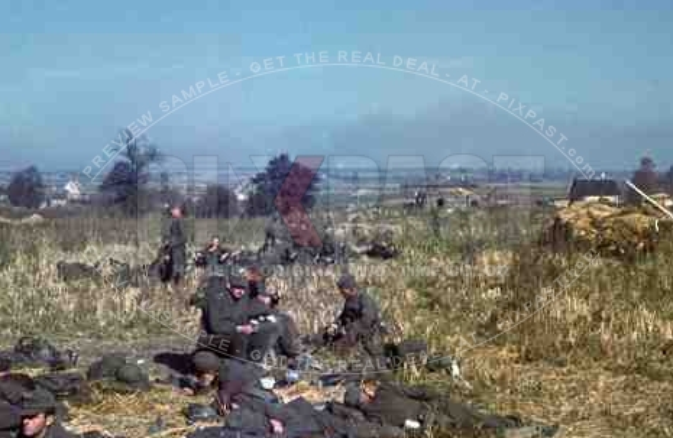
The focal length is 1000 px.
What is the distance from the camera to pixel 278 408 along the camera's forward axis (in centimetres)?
843

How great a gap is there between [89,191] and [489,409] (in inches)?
611

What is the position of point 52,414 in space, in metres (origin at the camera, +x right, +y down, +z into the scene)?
(-2.40, 1.65, 8.47)

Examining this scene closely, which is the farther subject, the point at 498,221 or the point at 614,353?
the point at 498,221

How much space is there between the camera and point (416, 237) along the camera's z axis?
2120 cm

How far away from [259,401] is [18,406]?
2.01 metres

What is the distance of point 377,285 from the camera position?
16.2 m

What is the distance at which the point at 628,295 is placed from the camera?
44.5ft

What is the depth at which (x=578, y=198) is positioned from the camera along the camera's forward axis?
20.4 m

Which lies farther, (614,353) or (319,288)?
(319,288)

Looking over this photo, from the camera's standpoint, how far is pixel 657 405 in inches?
369

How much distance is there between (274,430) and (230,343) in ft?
10.5

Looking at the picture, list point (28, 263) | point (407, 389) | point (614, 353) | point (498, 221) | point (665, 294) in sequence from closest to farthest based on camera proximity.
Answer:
point (407, 389)
point (614, 353)
point (665, 294)
point (28, 263)
point (498, 221)

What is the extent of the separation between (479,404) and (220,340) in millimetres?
3160

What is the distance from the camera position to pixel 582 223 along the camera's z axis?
57.9 feet

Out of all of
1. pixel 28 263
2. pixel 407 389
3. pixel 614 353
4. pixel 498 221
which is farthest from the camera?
pixel 498 221

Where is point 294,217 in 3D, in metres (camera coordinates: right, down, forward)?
(-0.81, -0.03, 19.45)

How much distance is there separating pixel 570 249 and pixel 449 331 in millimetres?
4937

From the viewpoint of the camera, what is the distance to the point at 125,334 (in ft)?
44.1

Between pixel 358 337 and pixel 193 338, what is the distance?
2600mm

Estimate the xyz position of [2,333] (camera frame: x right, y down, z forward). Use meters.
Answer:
(-4.45, 1.52, 13.34)

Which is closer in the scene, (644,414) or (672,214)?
(644,414)

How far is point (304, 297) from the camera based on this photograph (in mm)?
14976
